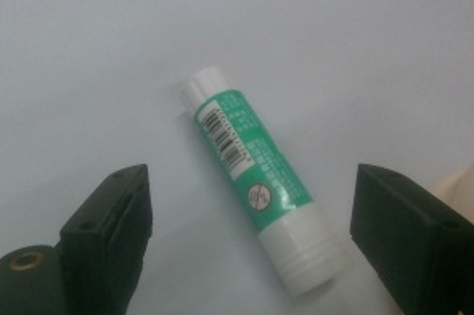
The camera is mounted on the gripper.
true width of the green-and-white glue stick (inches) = 0.9
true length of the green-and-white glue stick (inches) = 3.8
